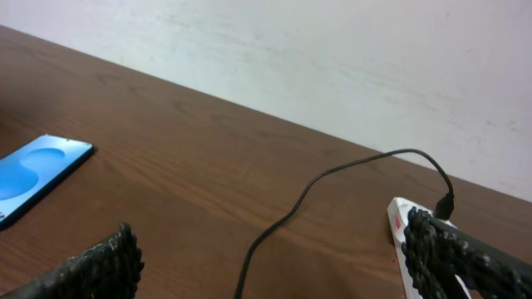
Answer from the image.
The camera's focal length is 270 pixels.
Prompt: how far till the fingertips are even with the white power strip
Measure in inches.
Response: 8 inches

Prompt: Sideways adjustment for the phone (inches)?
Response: 11 inches left

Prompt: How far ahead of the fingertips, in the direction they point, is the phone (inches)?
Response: 8 inches

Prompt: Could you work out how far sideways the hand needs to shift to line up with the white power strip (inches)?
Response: 7 inches right

